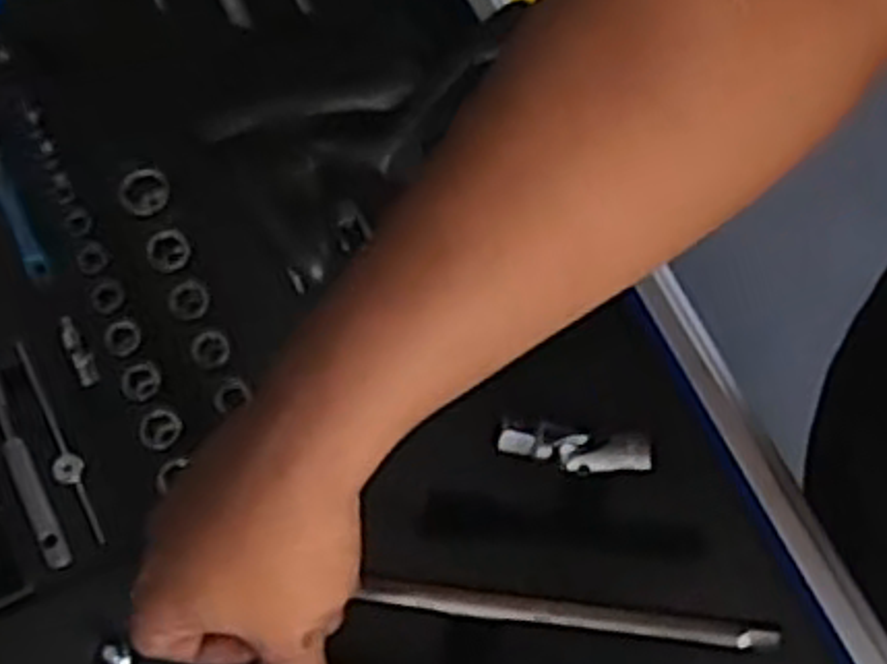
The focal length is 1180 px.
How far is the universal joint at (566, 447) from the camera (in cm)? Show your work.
Endpoints: (496, 443), (653, 462)
True size ≈ 7.1 cm
Size in pixels = √((653 − 496)² + (462 − 443)²) = 158 px
Depth = focal length × true size / size in pixels = 1180 × 7.1 / 158 = 53.0 cm
